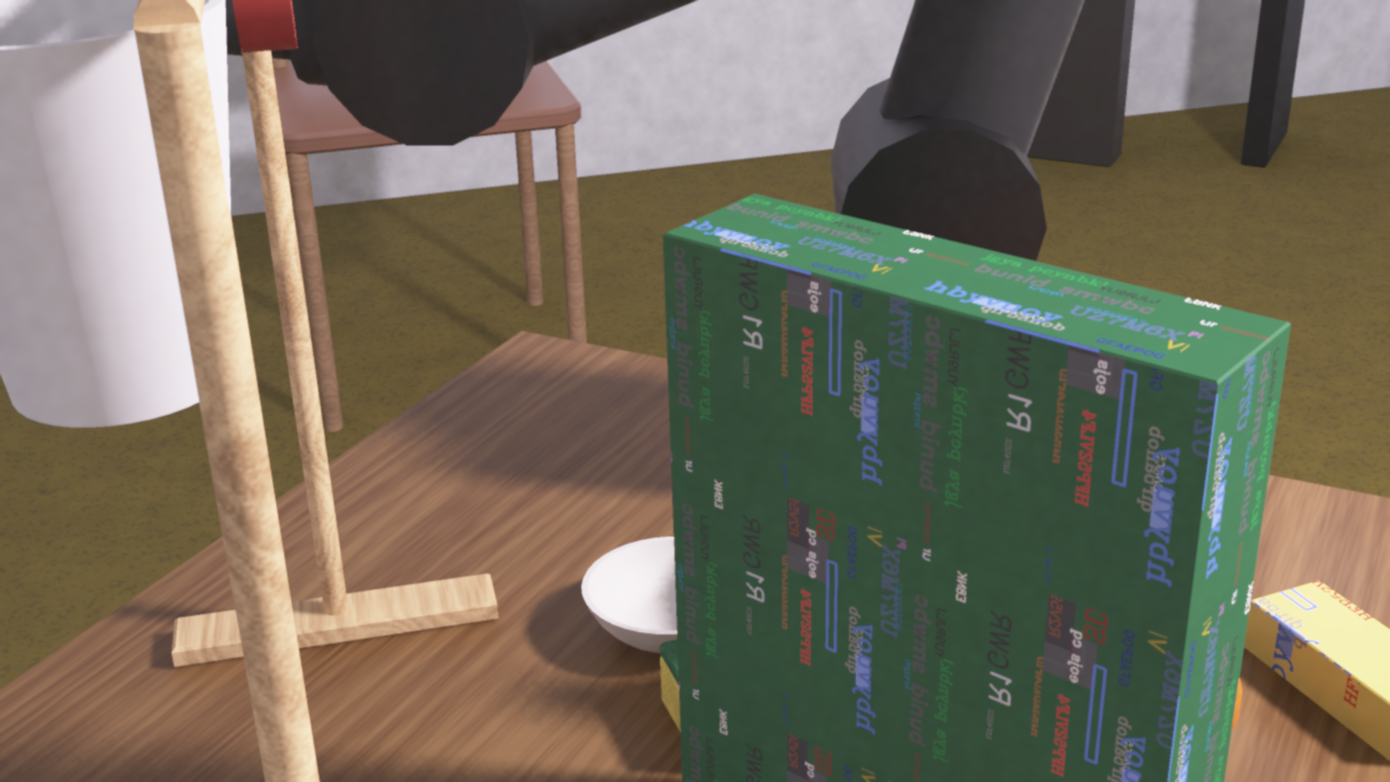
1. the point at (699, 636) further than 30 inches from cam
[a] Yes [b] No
[b] No
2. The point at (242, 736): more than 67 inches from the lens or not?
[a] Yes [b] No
[b] No
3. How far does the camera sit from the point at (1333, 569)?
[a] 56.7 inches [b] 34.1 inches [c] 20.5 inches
[b] 34.1 inches
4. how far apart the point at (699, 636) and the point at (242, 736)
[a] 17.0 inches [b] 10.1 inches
[b] 10.1 inches
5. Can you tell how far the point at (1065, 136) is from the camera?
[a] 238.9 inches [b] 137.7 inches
[b] 137.7 inches
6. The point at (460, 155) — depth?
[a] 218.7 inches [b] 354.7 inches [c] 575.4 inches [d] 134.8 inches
[d] 134.8 inches
